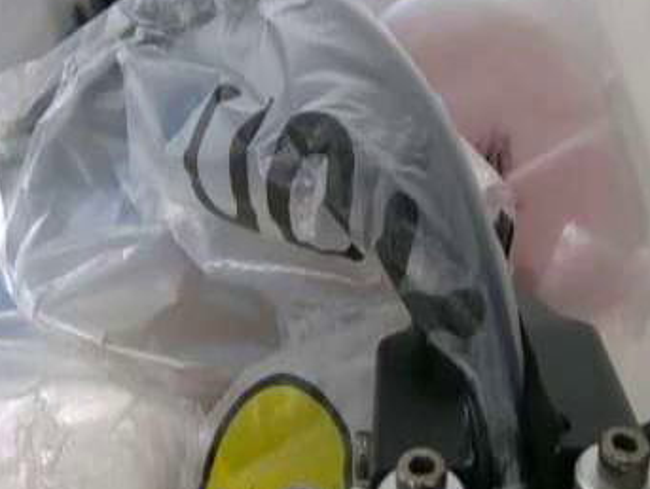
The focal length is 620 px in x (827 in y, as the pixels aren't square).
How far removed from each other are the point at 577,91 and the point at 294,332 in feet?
0.659

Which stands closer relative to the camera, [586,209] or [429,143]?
[429,143]

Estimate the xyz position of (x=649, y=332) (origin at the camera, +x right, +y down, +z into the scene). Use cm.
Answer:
(23.1, 4.6, 41.3)

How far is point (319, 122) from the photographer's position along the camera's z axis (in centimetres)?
11.8

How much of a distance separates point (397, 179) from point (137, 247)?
87 millimetres

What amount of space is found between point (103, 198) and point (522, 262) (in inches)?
9.13

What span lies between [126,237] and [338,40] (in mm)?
78

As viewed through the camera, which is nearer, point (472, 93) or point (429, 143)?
point (429, 143)

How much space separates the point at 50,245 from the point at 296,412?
0.081 metres

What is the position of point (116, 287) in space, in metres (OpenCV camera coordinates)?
(-0.055, 0.009, 0.173)

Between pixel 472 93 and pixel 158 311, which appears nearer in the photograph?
pixel 158 311

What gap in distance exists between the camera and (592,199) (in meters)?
0.307

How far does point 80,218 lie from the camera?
176 millimetres

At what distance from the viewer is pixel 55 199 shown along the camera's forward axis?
17.8cm

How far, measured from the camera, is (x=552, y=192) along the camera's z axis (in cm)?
31.1

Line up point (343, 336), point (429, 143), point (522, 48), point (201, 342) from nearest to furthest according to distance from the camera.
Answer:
point (429, 143) < point (343, 336) < point (201, 342) < point (522, 48)

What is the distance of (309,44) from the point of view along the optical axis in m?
0.126

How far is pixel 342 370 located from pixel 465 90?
18.8 cm

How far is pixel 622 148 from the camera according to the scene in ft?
0.966

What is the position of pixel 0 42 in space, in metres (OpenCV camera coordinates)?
(-0.144, -0.067, 0.304)

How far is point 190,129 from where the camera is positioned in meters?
0.141

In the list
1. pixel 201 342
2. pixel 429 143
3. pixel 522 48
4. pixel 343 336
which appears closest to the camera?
pixel 429 143

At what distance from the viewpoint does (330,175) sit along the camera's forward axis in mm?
114
